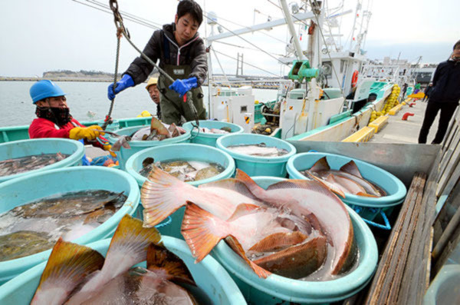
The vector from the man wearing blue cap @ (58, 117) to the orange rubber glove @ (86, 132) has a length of 0.4 metres.
